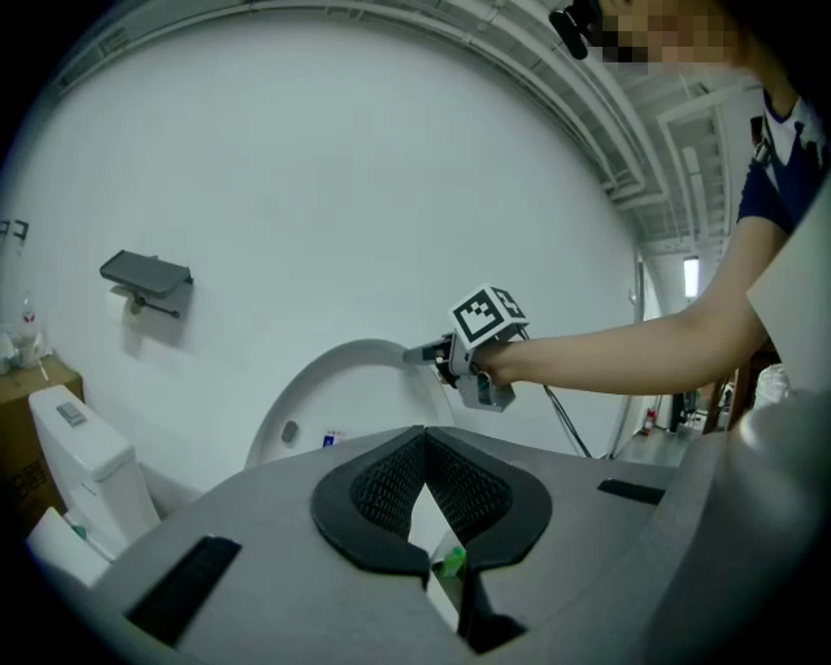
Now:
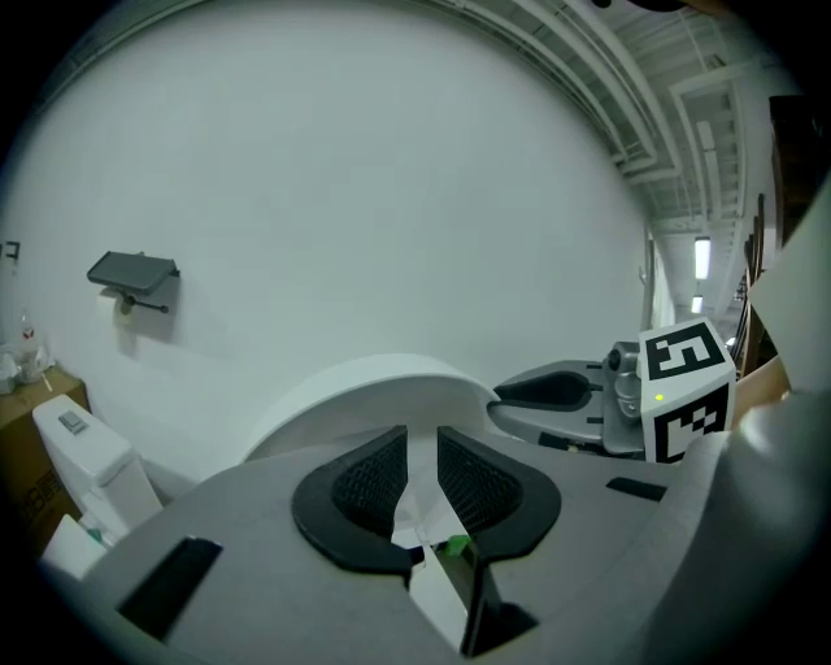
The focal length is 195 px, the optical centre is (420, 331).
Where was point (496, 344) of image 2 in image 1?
hidden
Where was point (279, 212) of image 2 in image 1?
[294, 234]
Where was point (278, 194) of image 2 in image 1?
[294, 217]
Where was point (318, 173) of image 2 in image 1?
[332, 201]
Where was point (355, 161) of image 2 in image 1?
[365, 192]
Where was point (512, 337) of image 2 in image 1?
hidden
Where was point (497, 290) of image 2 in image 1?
hidden
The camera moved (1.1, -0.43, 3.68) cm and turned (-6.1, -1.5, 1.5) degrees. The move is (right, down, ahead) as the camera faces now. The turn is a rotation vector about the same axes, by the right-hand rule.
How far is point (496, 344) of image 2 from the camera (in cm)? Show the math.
Same point in image 1: hidden, so can't triangulate
Depth by eye: about 48.2 cm
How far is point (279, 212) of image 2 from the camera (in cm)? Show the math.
Same point in image 1: (294, 234)
Lens distortion: too large to triangulate
Depth by eye: about 31.5 cm
